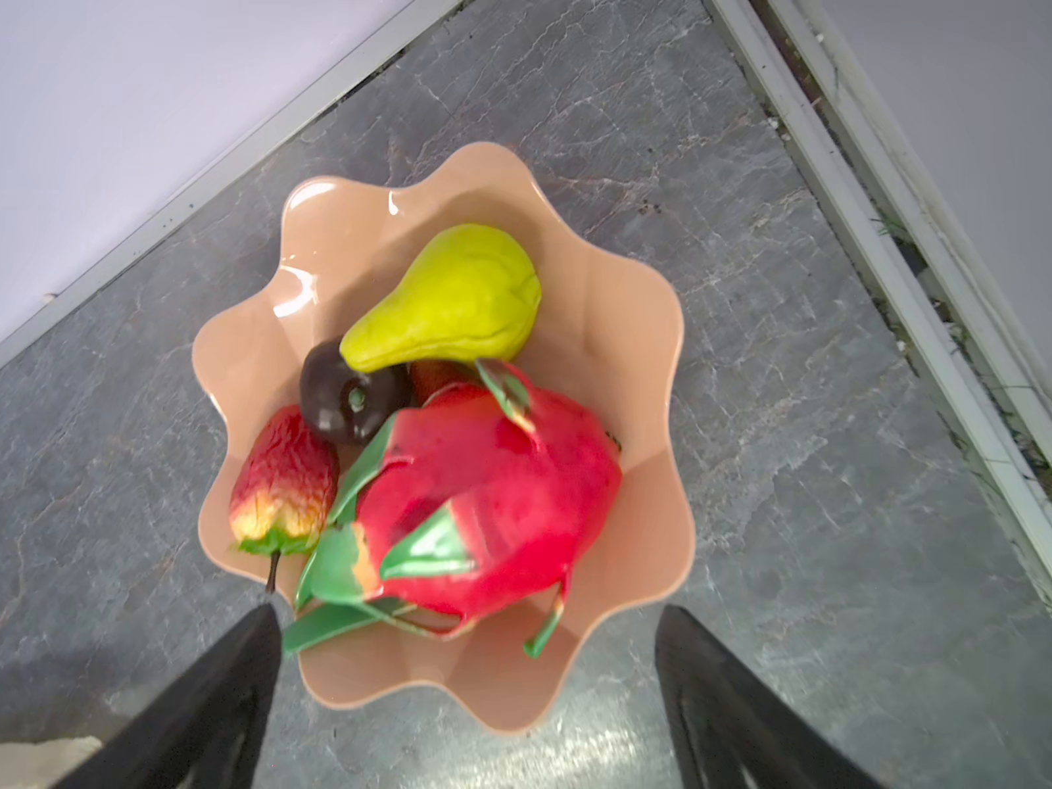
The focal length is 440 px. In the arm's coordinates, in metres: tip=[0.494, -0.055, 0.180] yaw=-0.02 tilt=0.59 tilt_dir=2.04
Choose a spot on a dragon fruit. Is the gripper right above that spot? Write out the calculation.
Dragon fruit: pixel (483, 498)
Going straight down, the gripper lands at: (515, 541)
Offset right in the image ≈ -0.010 m
Offset up in the image ≈ 0.015 m
Image right, in the arm's axes = (cos(yaw), sin(yaw)) = (cos(-0.02), sin(-0.02)) = (1.000, -0.020)
Image up, in the arm's axes = (-sin(yaw), cos(yaw)) = (0.020, 1.000)
Move = offset right × image right + offset up × image up = -0.010 × (1.000, -0.020) + 0.015 × (0.020, 1.000) = (-0.010, 0.015) m
Target = tip + move = (0.494, -0.055) + (-0.010, 0.015) = (0.484, -0.040) m
Distance to move = √((-0.010)² + 0.015²) = 0.018 m
Lined up (within 0.02 m)? 0.018 < 0.02, so yes
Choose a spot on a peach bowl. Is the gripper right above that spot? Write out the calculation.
Peach bowl: pixel (634, 382)
Going straight down, the gripper lands at: (515, 541)
Offset right in the image ≈ 0.044 m
Offset up in the image ≈ 0.054 m
Image right, in the arm's axes = (cos(yaw), sin(yaw)) = (cos(-0.02), sin(-0.02)) = (1.000, -0.020)
Image up, in the arm's axes = (-sin(yaw), cos(yaw)) = (0.020, 1.000)
Move = offset right × image right + offset up × image up = 0.044 × (1.000, -0.020) + 0.054 × (0.020, 1.000) = (0.045, 0.053) m
Target = tip + move = (0.494, -0.055) + (0.045, 0.053) = (0.539, -0.002) m
Distance to move = √(0.045² + 0.053²) = 0.070 m
Lined up (within 0.02 m)? 0.070 ≥ 0.02, so no
